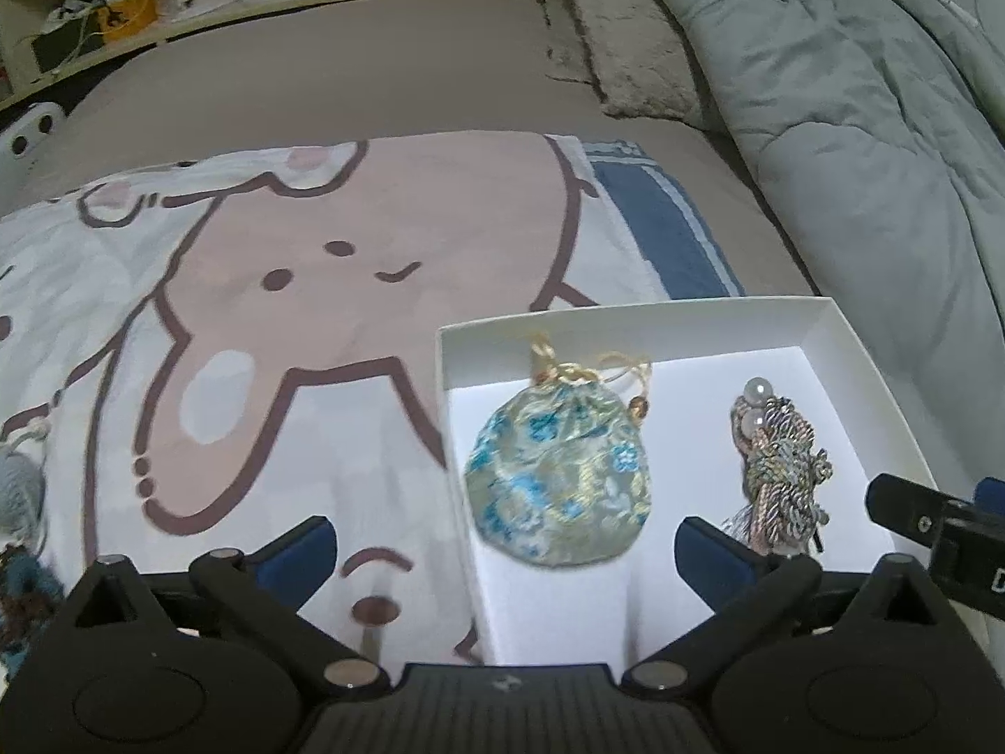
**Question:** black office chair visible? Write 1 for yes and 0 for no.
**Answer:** 0

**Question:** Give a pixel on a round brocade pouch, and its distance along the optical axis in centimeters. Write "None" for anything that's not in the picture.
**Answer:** <557, 474>, 24.1 centimeters

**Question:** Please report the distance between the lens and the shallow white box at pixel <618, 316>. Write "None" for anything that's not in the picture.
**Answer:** 28.1 centimeters

